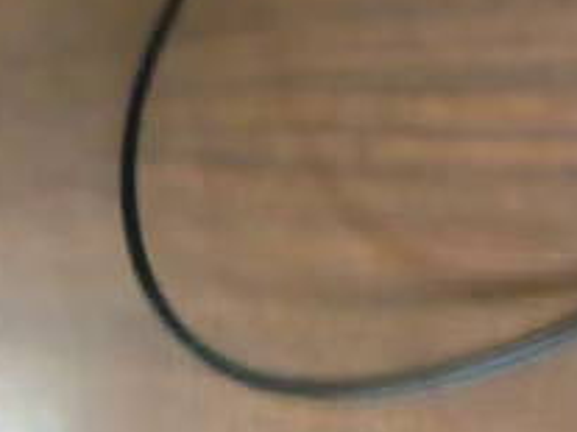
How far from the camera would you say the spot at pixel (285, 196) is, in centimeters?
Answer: 25.3
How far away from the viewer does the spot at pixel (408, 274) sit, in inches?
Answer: 9.6
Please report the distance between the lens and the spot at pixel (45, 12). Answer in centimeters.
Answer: 27.7
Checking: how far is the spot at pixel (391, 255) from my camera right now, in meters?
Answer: 0.244
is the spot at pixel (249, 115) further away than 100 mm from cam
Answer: Yes.
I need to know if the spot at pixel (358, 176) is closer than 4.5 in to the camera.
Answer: No.
